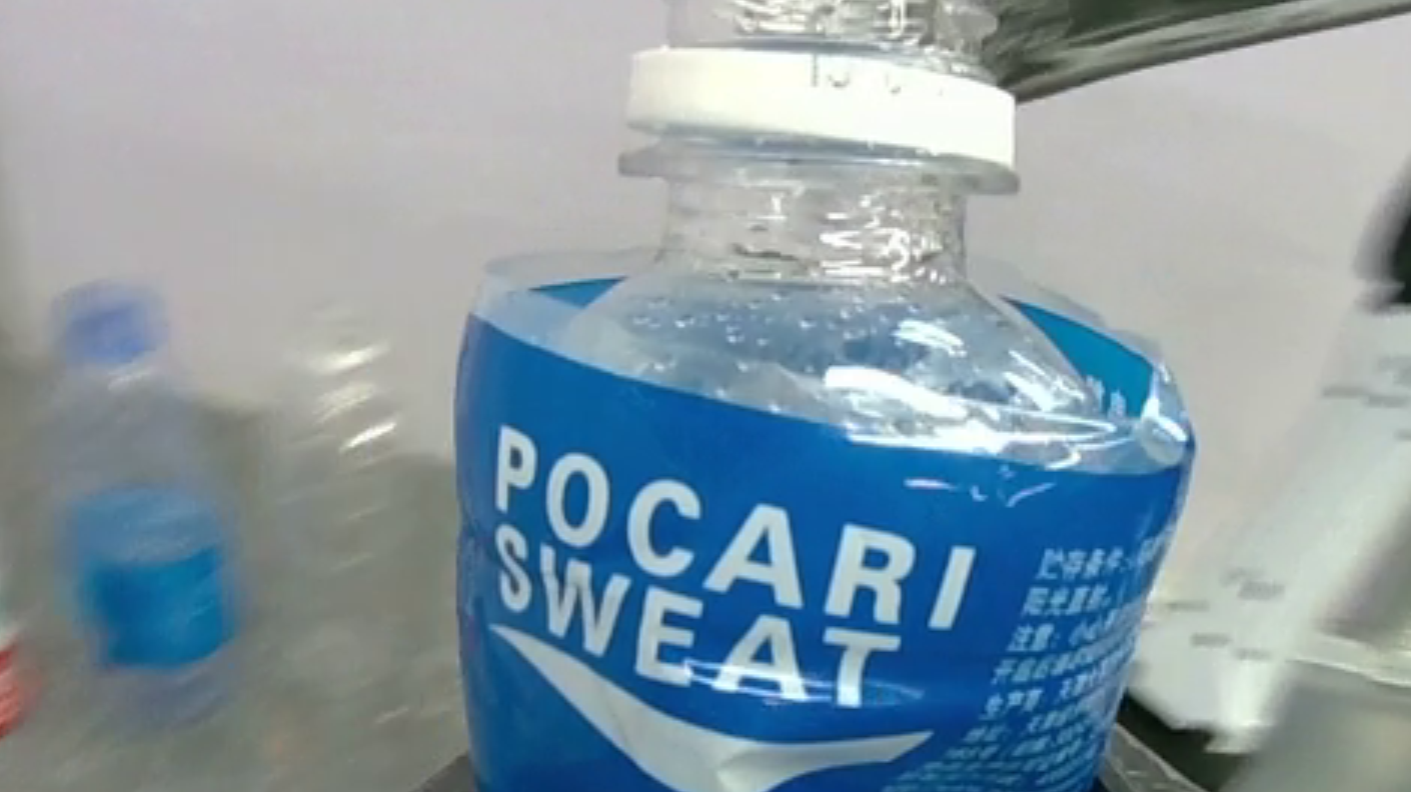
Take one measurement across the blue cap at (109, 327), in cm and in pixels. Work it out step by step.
Actual size: about 3.3 cm
Edge pixels: (109, 283), (109, 364)
Size in pixels = 364 - 283 = 81 px
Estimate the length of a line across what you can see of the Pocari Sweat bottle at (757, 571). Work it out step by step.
Actual size: about 5.1 cm
Edge pixels: (460, 571), (1154, 571)
Size in pixels = 1154 - 460 = 694 px
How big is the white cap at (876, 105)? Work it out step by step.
Actual size: about 2.8 cm
Edge pixels: (631, 79), (1013, 120)
Size in pixels = sqrt((1013 - 631)^2 + (120 - 79)^2) = 384 px
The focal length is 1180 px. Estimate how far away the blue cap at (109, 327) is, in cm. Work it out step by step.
Distance = focal length * actual size / size in pixels = 1180 * 3.3 / 81 = 48.1 cm
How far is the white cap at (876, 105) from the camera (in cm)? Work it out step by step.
Distance = focal length * actual size / size in pixels = 1180 * 2.8 / 384 = 8.6 cm
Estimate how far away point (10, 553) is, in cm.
64.3
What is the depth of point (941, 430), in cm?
7.5
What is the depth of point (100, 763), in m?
0.55
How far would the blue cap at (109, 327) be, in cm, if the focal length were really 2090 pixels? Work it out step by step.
Distance = focal length * actual size / size in pixels = 2090 * 3.3 / 81 = 85.1 cm
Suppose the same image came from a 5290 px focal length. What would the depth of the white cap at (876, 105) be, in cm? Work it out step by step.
Distance = focal length * actual size / size in pixels = 5290 * 2.8 / 384 = 38.6 cm
